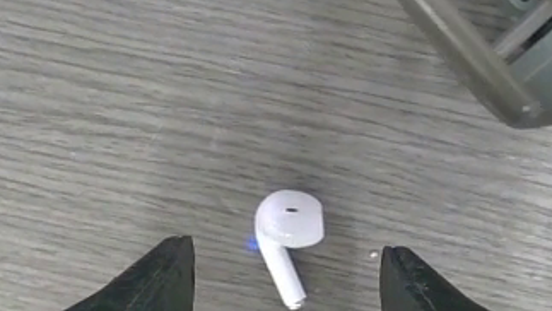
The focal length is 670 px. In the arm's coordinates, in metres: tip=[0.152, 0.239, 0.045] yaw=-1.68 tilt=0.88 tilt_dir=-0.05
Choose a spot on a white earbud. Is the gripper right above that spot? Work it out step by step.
White earbud: pixel (291, 214)
Spot straight below the gripper: (292, 255)
Offset right in the picture: about 0.000 m
Offset up in the picture: about 0.011 m
Picture right, in the arm's axes = (cos(yaw), sin(yaw)) = (cos(-1.68), sin(-1.68)) = (-0.109, -0.994)
Picture up, in the arm's axes = (-sin(yaw), cos(yaw)) = (0.994, -0.109)
Move = offset right * picture right + offset up * picture up = 0.000 * (-0.109, -0.994) + 0.011 * (0.994, -0.109) = (0.011, -0.001) m
Goal = tip + move = (0.152, 0.239) + (0.011, -0.001) = (0.163, 0.238) m
Length of the move = sqrt(0.011^2 + (-0.001)^2) = 0.011 m
Lined up (within 0.02 m)? 0.011 < 0.02, so yes
